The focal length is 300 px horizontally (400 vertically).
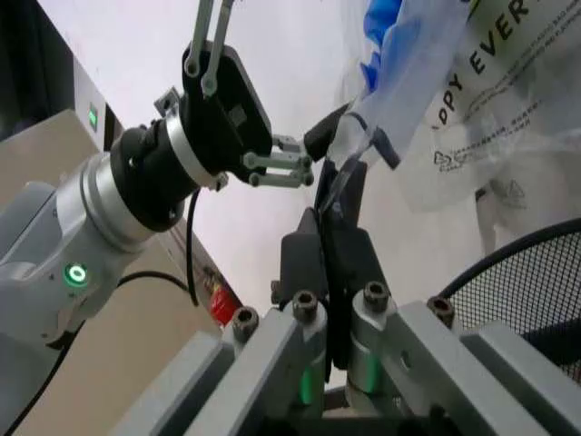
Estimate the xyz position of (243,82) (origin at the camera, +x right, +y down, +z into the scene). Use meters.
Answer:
(-0.031, -0.075, 0.212)

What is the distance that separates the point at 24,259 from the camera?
0.25 metres

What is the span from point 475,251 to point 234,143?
0.41 m

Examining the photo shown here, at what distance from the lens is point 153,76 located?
0.74 metres

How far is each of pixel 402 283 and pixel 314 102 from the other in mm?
303

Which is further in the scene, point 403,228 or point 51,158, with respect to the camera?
point 51,158

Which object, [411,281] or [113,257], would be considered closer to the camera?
[113,257]

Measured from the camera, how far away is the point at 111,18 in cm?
74.4

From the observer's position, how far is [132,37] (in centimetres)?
72.8

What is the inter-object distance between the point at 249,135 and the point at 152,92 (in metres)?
0.65

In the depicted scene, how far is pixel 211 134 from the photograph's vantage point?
0.22 m

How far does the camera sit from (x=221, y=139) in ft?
0.73

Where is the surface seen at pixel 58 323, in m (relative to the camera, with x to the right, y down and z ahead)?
(-0.212, 0.072, 0.271)

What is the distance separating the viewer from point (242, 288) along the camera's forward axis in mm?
896

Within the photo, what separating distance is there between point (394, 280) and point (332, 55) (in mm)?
327

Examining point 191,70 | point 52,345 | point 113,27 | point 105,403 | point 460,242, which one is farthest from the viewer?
point 105,403

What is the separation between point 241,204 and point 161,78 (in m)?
0.31

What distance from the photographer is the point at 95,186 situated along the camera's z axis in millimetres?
239

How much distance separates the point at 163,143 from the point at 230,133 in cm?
5.3

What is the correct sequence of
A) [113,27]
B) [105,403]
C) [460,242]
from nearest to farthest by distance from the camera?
[460,242] → [113,27] → [105,403]

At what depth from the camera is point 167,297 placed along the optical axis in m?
2.16

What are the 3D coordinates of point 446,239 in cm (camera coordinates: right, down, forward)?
(25.8, 2.3, 47.6)

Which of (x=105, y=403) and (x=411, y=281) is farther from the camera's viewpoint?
(x=105, y=403)
